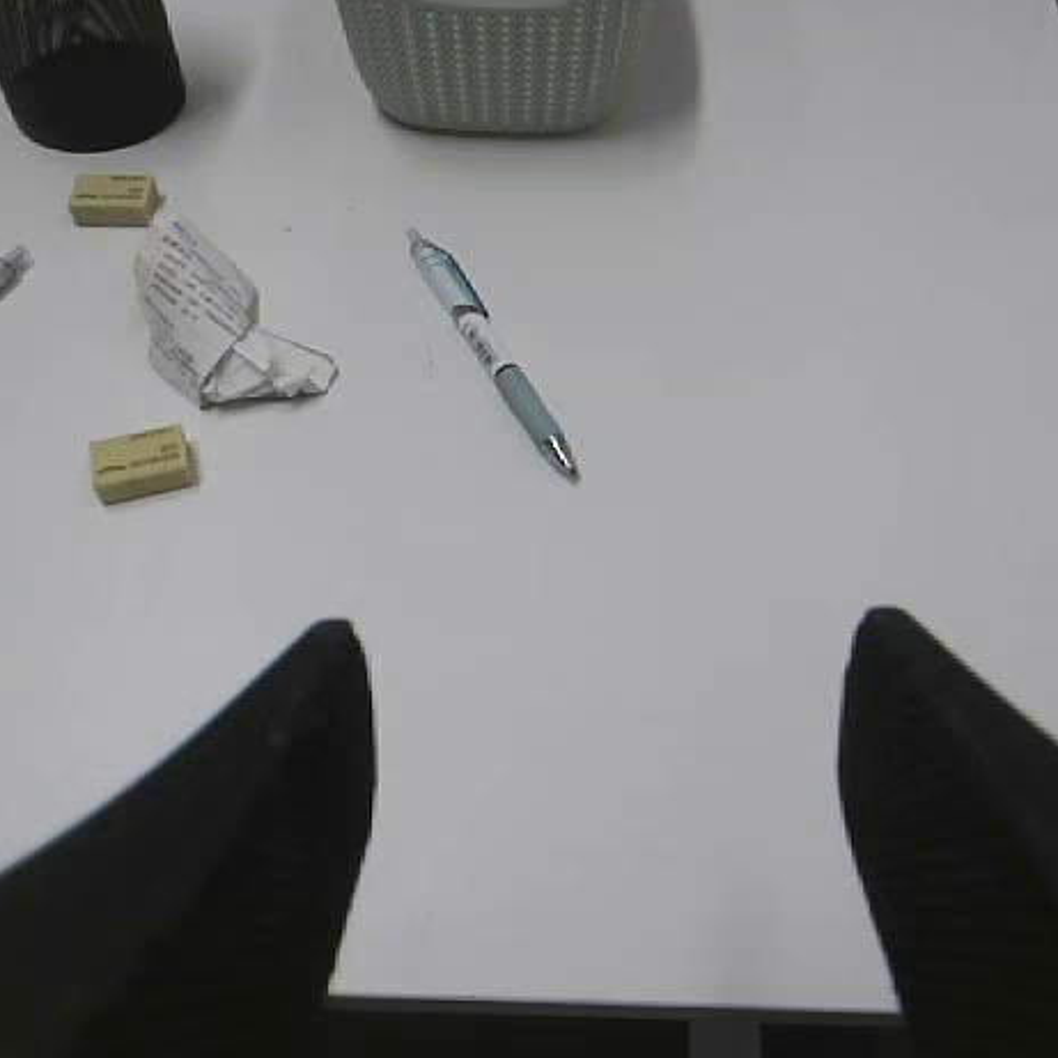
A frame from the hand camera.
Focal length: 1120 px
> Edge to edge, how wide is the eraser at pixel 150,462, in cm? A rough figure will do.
2 centimetres
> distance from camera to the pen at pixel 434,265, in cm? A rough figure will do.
48 centimetres
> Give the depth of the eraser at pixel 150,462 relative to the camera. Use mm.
398 millimetres
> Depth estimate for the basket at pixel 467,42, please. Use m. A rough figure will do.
0.49 metres
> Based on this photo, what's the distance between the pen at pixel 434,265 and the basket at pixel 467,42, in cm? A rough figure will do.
10 centimetres
